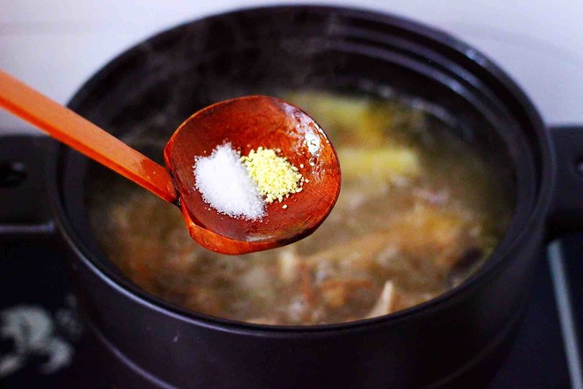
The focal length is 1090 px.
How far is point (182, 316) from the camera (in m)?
0.430
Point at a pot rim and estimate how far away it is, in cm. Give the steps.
Position in the image: (329, 327)
Endpoints: (61, 228), (552, 154)
Size in the image = √((552 − 61)² + (228 − 154)²) = 497 px
True size ≈ 20.9 cm
Depth = focal length × true size ÷ size in the image = 1090 × 20.9 ÷ 497 = 45.8 cm
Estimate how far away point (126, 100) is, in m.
0.561
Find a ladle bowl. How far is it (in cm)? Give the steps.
Position in the image: (247, 138)
Endpoints: (164, 150), (337, 191)
Size in the image = √((337 − 164)² + (191 − 150)²) = 178 px
True size ≈ 7.5 cm
Depth = focal length × true size ÷ size in the image = 1090 × 7.5 ÷ 178 = 45.9 cm
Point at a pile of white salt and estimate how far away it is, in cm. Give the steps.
Position in the image: (228, 184)
Endpoints: (205, 156), (256, 218)
Size in the image = √((256 − 205)² + (218 − 156)²) = 80 px
True size ≈ 3.3 cm
Depth = focal length × true size ÷ size in the image = 1090 × 3.3 ÷ 80 = 45.0 cm
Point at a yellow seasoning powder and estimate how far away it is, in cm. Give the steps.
Position in the image: (272, 174)
Endpoints: (249, 154), (298, 192)
Size in the image = √((298 − 249)² + (192 − 154)²) = 62 px
True size ≈ 2.6 cm
Depth = focal length × true size ÷ size in the image = 1090 × 2.6 ÷ 62 = 45.7 cm
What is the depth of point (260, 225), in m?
0.445
